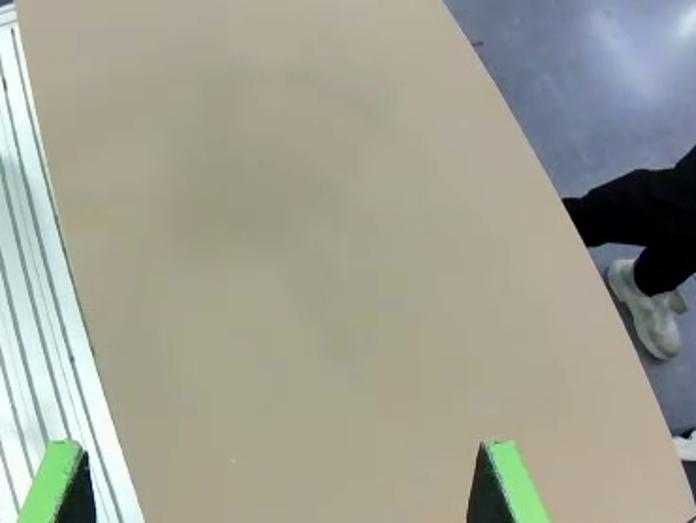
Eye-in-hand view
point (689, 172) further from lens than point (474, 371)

Yes.

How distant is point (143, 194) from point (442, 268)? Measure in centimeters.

35.7

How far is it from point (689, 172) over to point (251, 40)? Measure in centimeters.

85.6

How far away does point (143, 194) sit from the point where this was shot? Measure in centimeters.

76.1

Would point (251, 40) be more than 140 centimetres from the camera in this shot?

No.

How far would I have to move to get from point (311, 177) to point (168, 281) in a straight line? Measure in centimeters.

21.1

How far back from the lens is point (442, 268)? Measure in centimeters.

79.0

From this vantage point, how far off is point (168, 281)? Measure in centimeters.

72.6

